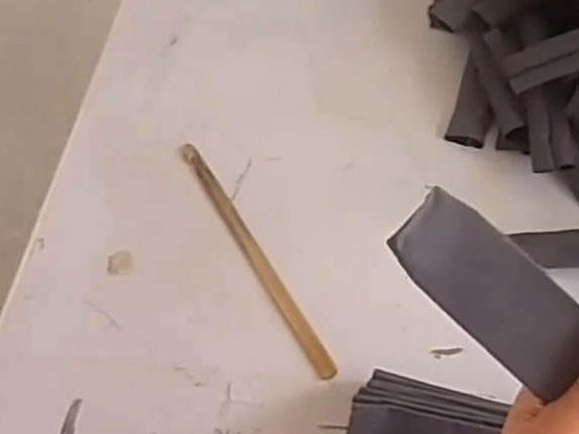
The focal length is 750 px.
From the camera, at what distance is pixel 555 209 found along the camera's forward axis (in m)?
0.65

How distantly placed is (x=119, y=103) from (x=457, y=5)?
0.35 meters

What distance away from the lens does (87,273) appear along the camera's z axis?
0.68 meters

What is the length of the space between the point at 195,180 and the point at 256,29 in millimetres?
211

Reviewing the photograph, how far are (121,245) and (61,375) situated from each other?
12.5cm

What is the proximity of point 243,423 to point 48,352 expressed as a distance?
0.18 metres

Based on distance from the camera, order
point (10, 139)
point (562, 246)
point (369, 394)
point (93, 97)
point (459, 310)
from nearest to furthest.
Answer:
point (459, 310), point (369, 394), point (562, 246), point (93, 97), point (10, 139)

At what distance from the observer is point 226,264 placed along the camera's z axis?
668 mm

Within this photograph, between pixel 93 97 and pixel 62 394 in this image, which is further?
pixel 93 97

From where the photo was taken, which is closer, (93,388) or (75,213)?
(93,388)

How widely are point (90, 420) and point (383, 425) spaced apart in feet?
0.80

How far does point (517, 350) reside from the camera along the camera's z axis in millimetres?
339

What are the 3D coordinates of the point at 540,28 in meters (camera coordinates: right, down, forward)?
(0.235, -0.177, 0.686)

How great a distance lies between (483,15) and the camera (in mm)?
698

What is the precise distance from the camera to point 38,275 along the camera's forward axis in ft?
2.25

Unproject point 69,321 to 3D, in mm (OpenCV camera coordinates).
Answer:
(-185, 89, 654)

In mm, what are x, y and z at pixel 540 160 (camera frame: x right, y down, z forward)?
(220, -49, 643)

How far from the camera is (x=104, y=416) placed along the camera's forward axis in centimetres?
60.8

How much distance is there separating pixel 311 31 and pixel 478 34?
19.3cm

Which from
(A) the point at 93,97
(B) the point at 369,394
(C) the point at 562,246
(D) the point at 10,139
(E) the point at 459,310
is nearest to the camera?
(E) the point at 459,310

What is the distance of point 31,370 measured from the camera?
0.64 meters

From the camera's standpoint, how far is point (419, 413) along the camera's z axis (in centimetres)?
51.3
